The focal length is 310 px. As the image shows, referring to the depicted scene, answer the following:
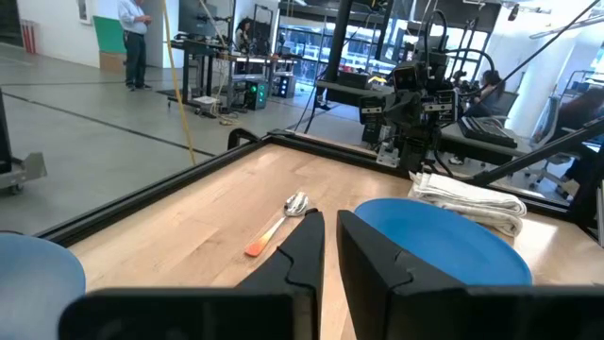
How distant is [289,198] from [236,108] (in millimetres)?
4443

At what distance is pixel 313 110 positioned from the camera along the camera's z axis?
4.609 ft

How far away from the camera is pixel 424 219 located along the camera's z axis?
0.497m

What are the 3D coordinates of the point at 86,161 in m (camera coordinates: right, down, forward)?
(-1.682, -0.087, 2.337)

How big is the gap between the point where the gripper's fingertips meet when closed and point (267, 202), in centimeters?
40.8

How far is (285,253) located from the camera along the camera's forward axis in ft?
0.235

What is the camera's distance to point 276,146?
0.793 metres

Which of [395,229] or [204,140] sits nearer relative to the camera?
[395,229]

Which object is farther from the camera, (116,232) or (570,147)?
(570,147)

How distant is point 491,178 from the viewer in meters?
0.693

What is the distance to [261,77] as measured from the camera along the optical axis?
463.6 centimetres

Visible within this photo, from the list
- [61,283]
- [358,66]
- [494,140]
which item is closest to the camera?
[61,283]

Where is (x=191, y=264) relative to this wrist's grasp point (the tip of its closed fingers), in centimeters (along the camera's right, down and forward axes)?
(-13.8, 8.4, 23.4)

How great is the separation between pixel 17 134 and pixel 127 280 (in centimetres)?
323.9

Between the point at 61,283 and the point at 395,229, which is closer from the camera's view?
the point at 61,283

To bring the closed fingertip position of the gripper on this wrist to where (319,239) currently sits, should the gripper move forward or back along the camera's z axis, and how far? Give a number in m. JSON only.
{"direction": "back", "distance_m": 0.029}

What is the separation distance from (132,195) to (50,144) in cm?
281.1

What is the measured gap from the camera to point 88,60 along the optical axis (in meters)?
5.300

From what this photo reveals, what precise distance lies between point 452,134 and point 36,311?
1115 mm

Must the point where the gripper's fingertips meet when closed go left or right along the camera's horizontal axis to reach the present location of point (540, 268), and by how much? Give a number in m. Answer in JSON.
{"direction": "right", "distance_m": 0.347}

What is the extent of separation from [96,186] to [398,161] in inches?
81.24

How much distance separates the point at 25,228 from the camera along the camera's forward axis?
1.552m

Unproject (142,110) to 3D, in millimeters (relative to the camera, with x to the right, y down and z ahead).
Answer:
(-2069, -805, 3873)

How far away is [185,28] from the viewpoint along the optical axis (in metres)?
4.102

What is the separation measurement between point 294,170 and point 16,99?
435.1 cm

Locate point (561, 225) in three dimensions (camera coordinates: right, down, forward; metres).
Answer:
(0.534, 0.108, 0.629)

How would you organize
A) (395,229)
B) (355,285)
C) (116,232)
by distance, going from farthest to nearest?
1. (395,229)
2. (116,232)
3. (355,285)
